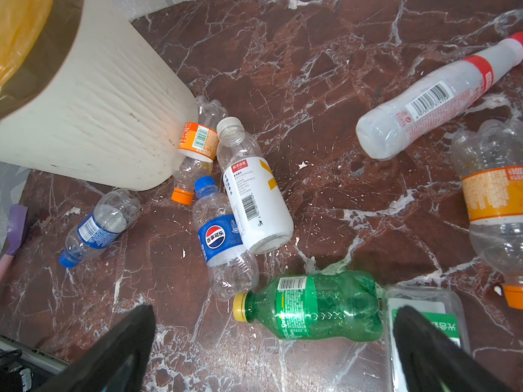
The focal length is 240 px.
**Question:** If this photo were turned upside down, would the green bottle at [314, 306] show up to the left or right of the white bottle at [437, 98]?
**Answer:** Right

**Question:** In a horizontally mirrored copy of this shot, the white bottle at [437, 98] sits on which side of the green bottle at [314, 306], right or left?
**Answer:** Left

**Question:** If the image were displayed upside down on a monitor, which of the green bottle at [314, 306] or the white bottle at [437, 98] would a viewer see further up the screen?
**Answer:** The green bottle

